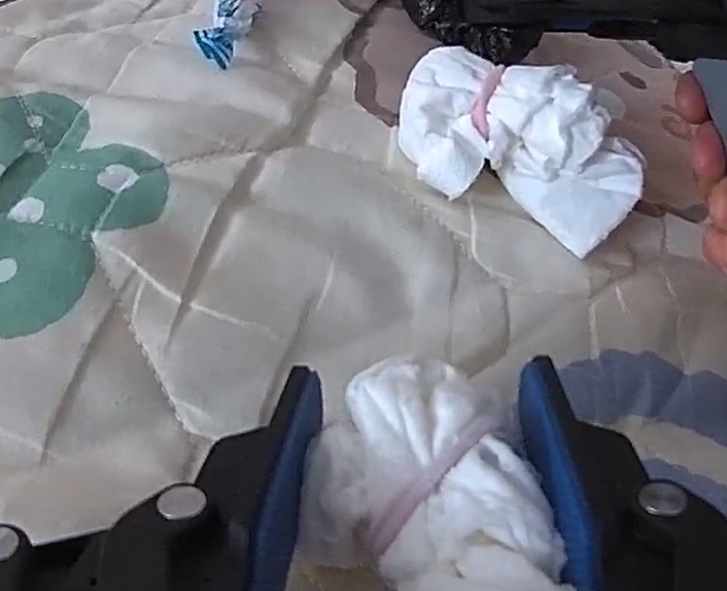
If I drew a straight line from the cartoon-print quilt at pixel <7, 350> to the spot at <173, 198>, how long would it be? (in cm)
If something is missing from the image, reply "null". 6.4
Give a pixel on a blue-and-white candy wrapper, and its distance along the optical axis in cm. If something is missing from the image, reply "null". <234, 10>, 21.6 centimetres
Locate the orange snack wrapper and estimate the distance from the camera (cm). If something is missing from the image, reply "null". null
